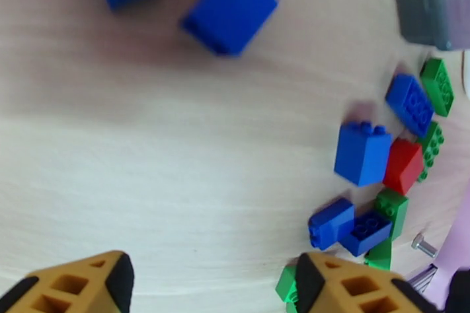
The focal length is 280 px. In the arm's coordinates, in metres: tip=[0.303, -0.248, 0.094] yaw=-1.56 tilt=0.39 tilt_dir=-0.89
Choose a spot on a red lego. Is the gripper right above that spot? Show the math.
Red lego: pixel (405, 166)
Where the gripper would land: (173, 177)
Error right in the image ≈ 0.194 m
Error up in the image ≈ -0.008 m (measured parallel to the ground, though from here the point appears above the landing spot)
Image right, in the arm's axes = (cos(yaw), sin(yaw)) = (cos(-1.56), sin(-1.56)) = (0.011, -1.000)
Image up, in the arm's axes = (-sin(yaw), cos(yaw)) = (1.000, 0.011)
Move = error right × image right + error up × image up = 0.194 × (0.011, -1.000) + (-0.008) × (1.000, 0.011) = (-0.006, -0.194) m
New position = tip + move = (0.303, -0.248) + (-0.006, -0.194) = (0.297, -0.442) m
Distance to move = √((-0.006)² + (-0.194)²) = 0.194 m
Lined up (within 0.02 m)? 0.194 ≥ 0.02, so no
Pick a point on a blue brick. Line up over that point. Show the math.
Blue brick: pixel (225, 19)
Where the gripper would land: (173, 177)
Error right in the image ≈ 0.021 m
Error up in the image ≈ 0.090 m
Image right, in the arm's axes = (cos(yaw), sin(yaw)) = (cos(-1.56), sin(-1.56)) = (0.011, -1.000)
Image up, in the arm's axes = (-sin(yaw), cos(yaw)) = (1.000, 0.011)
Move = error right × image right + error up × image up = 0.021 × (0.011, -1.000) + 0.090 × (1.000, 0.011) = (0.090, -0.020) m
New position = tip + move = (0.303, -0.248) + (0.090, -0.020) = (0.393, -0.268) m
Distance to move = √(0.090² + (-0.020)²) = 0.092 m
Lined up before moving (within 0.02 m)? 0.092 ≥ 0.02, so no
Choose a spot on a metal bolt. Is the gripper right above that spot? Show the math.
Metal bolt: pixel (418, 243)
Where the gripper would land: (173, 177)
Error right in the image ≈ 0.348 m
Error up in the image ≈ -0.167 m
Image right, in the arm's axes = (cos(yaw), sin(yaw)) = (cos(-1.56), sin(-1.56)) = (0.011, -1.000)
Image up, in the arm's axes = (-sin(yaw), cos(yaw)) = (1.000, 0.011)
Move = error right × image right + error up × image up = 0.348 × (0.011, -1.000) + (-0.167) × (1.000, 0.011) = (-0.163, -0.350) m
New position = tip + move = (0.303, -0.248) + (-0.163, -0.350) = (0.140, -0.598) m
Distance to move = √((-0.163)² + (-0.350)²) = 0.386 m
Lined up (within 0.02 m)? 0.386 ≥ 0.02, so no
